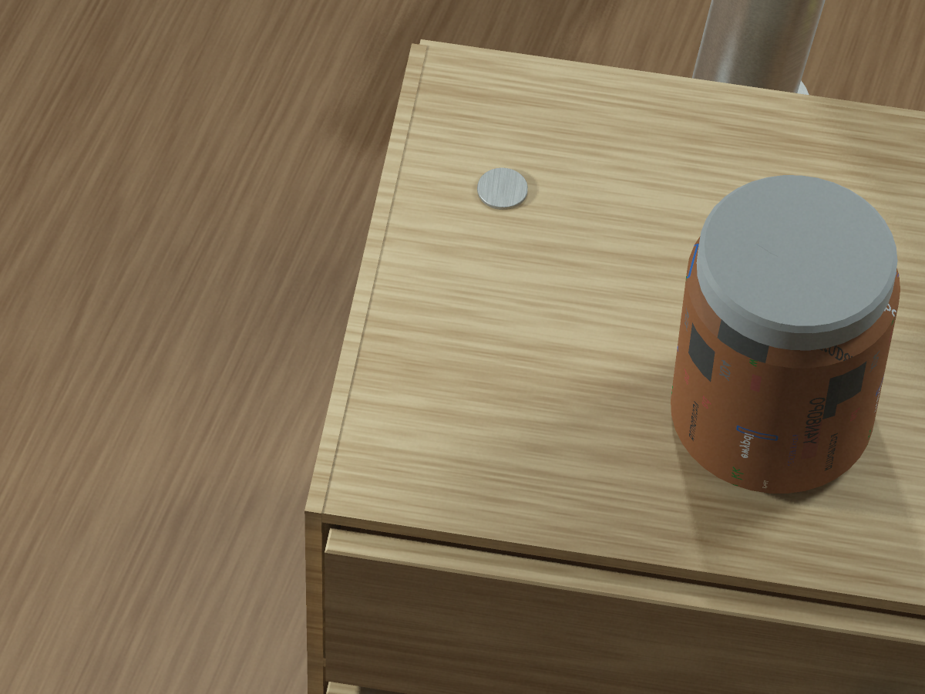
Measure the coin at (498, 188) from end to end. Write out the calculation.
Actual size ~ 2.1 cm
Opposite edges: (477, 188), (527, 188)
Apparent size = 527 - 477 = 50 px
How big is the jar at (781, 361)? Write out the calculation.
Actual size ~ 13.1 cm
Opposite edges: (763, 492), (808, 177)
Apparent size = sqrt((808 - 763)**2 + (492 - 177)**2) = 318 px
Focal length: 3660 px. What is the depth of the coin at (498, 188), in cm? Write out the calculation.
Depth = focal length * actual size / apparent size = 3660 * 2.1 / 50 = 153.7 cm
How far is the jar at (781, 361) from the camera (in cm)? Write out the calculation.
Depth = focal length * actual size / apparent size = 3660 * 13.1 / 318 = 150.8 cm
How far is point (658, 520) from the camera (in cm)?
146.0
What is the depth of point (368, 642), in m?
1.509
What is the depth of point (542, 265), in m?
1.533
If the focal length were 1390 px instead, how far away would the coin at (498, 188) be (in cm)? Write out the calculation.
Depth = focal length * actual size / apparent size = 1390 * 2.1 / 50 = 58.4 cm
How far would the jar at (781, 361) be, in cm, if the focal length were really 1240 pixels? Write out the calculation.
Depth = focal length * actual size / apparent size = 1240 * 13.1 / 318 = 51.1 cm
